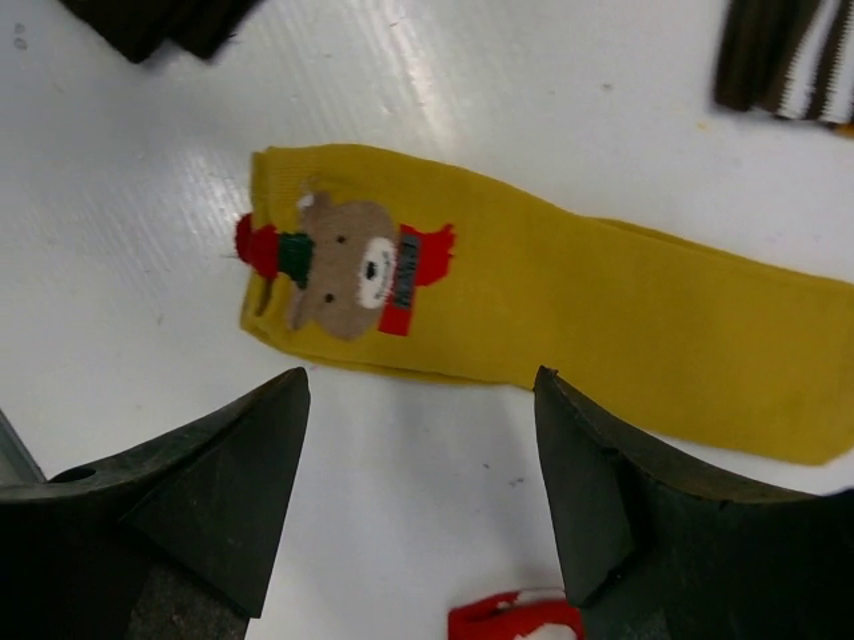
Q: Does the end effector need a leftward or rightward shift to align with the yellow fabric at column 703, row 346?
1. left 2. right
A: 2
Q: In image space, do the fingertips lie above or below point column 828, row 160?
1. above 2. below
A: 2
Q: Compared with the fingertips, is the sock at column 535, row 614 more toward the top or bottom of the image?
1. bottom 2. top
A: 1
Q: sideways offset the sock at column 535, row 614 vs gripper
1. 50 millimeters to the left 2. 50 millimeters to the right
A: 2
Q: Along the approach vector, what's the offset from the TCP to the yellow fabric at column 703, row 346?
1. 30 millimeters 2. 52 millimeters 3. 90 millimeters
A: 2
